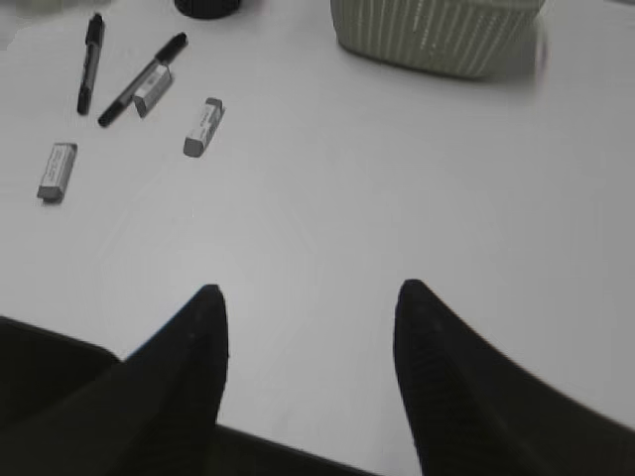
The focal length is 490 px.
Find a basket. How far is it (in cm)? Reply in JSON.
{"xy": [438, 34], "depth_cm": 43.9}
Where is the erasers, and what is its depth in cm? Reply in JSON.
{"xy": [203, 128], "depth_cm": 41.5}
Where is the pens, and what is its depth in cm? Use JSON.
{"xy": [88, 61], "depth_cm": 45.6}
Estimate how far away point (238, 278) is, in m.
0.354
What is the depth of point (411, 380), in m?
0.108
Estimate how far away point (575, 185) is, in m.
0.417
